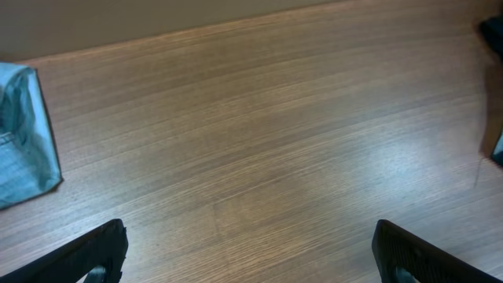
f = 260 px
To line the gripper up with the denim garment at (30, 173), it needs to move 274 mm left.
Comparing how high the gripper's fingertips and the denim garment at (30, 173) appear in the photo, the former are lower.
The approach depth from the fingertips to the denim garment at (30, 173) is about 191 mm.
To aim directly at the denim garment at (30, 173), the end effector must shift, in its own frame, down.
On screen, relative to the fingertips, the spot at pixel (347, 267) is lower.
